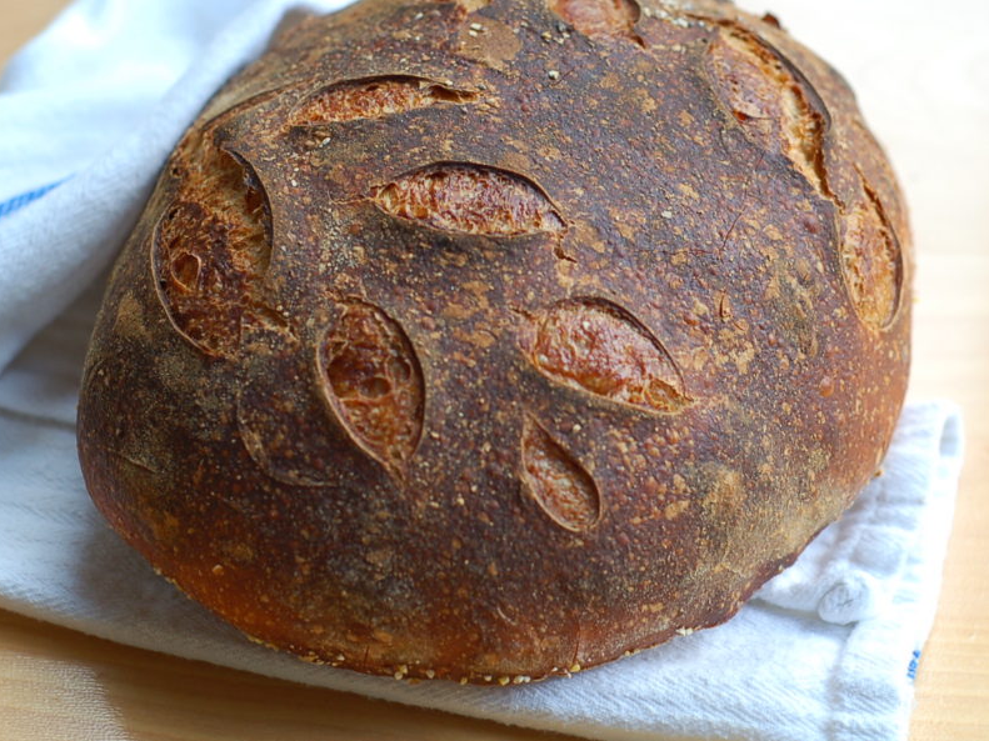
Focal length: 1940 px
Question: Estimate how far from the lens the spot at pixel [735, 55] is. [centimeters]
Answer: 60.6 centimeters

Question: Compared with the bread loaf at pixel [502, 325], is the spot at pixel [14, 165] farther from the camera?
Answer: Yes

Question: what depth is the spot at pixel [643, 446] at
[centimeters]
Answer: 52.5 centimeters

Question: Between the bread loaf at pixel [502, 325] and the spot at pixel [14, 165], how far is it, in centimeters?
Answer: 25.0 centimeters

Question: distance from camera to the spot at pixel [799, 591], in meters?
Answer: 0.588 meters

